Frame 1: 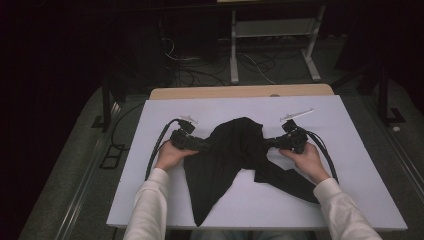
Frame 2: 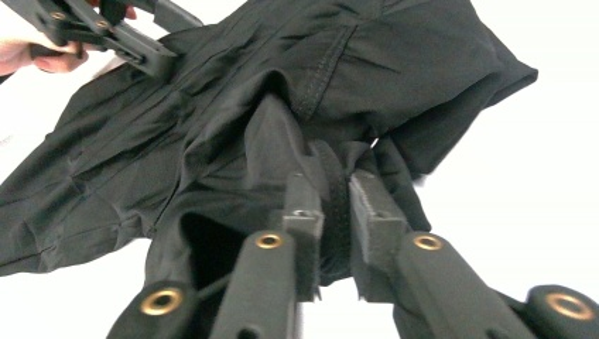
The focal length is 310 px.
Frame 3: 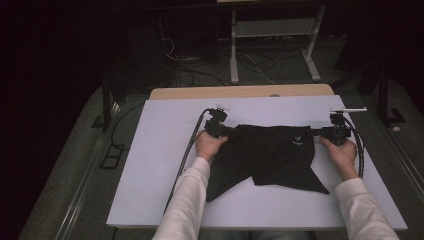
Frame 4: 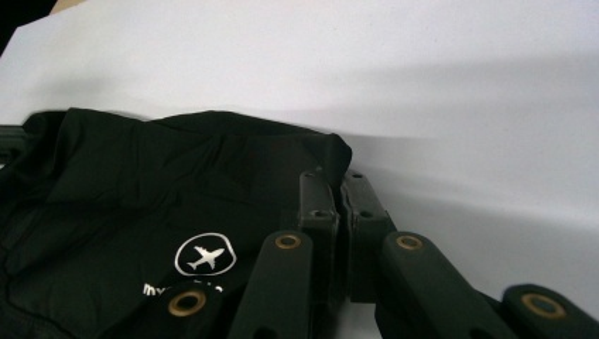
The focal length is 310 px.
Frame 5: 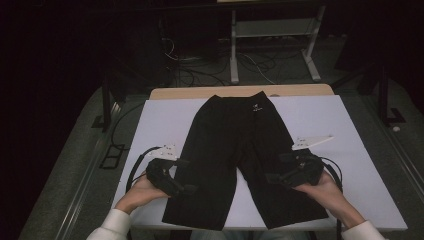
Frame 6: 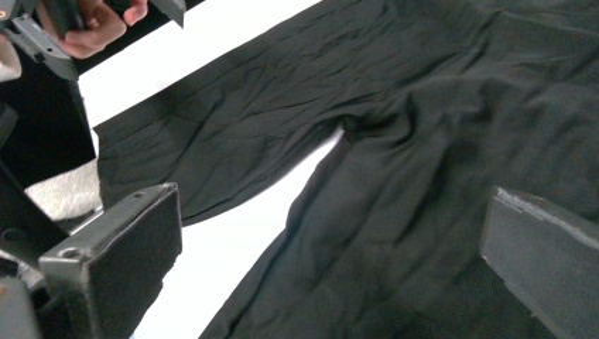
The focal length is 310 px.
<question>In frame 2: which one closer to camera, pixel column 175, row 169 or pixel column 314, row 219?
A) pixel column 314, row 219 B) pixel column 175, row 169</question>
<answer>A</answer>
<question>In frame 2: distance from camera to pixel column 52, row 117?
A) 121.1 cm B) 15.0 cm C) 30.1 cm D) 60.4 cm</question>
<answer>C</answer>
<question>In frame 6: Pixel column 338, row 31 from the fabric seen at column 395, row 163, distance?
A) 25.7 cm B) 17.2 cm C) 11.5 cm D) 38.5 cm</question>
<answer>B</answer>
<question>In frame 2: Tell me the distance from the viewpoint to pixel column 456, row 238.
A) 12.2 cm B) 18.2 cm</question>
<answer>A</answer>
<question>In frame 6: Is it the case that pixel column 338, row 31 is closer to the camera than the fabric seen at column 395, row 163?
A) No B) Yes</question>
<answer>A</answer>
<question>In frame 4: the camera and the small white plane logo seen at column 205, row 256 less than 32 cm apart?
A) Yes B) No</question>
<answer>A</answer>
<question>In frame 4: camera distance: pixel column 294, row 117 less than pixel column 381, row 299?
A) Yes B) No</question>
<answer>B</answer>
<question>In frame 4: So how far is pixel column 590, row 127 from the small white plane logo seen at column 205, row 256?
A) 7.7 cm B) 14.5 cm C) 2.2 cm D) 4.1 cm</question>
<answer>B</answer>
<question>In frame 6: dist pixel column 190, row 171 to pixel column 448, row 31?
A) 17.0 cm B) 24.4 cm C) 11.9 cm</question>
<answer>B</answer>
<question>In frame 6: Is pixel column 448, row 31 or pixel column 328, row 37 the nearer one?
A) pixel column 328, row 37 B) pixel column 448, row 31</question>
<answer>B</answer>
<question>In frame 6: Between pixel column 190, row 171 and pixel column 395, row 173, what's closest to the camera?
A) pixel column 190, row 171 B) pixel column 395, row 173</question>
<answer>B</answer>
